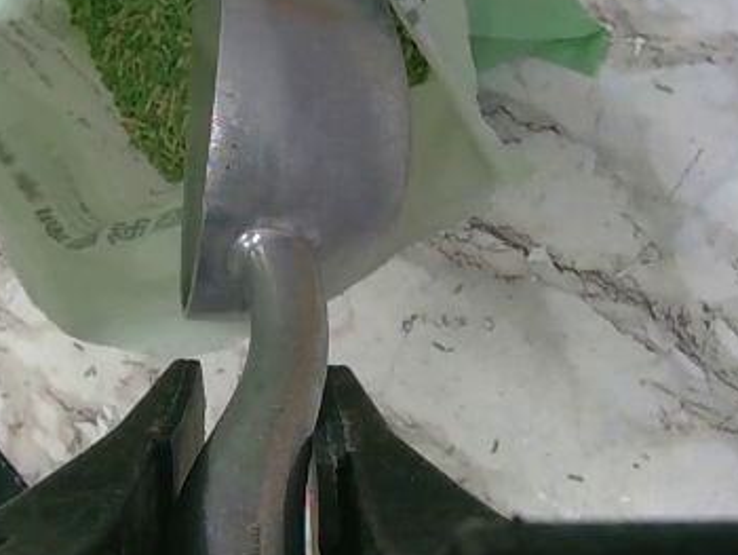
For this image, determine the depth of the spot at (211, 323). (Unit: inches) ~6.4 in
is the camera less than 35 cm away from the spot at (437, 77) Yes
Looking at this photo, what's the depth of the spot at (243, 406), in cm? ~11.4 cm
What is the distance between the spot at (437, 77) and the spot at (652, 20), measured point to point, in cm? ~20.4 cm
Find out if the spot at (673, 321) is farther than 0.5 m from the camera No
